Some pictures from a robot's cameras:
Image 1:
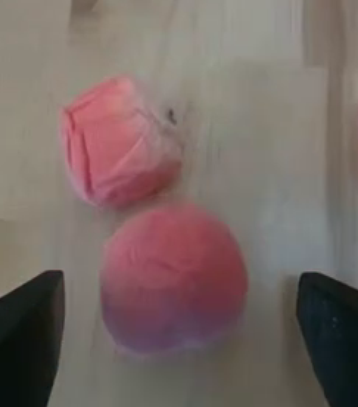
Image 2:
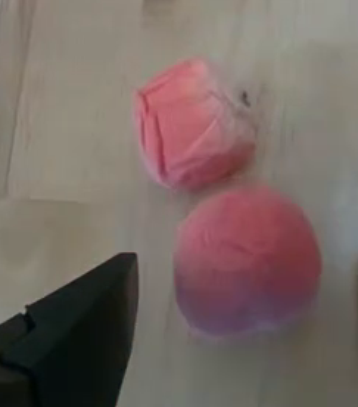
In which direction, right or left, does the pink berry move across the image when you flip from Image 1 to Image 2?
Right.
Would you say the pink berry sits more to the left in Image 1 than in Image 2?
Yes.
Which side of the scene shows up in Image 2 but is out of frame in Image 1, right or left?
Left.
